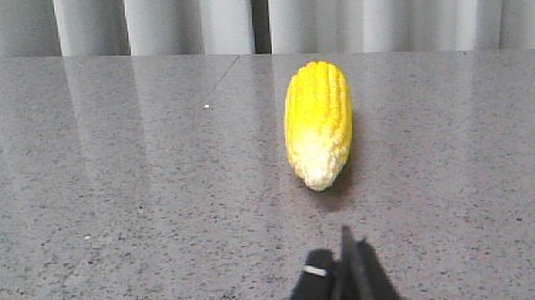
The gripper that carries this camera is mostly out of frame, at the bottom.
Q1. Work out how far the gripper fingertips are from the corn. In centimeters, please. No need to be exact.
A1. 27 cm

